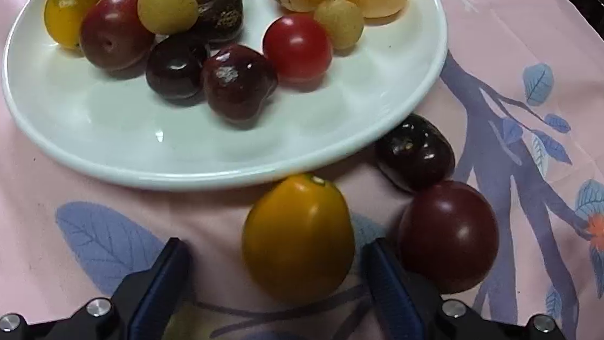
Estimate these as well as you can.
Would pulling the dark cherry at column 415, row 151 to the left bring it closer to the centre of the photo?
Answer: yes
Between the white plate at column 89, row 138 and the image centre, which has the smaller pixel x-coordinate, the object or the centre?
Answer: the object
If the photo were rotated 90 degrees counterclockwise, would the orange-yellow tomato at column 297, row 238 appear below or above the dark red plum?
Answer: below
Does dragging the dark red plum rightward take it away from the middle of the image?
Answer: yes
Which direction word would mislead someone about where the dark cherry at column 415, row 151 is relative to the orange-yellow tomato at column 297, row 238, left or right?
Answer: left
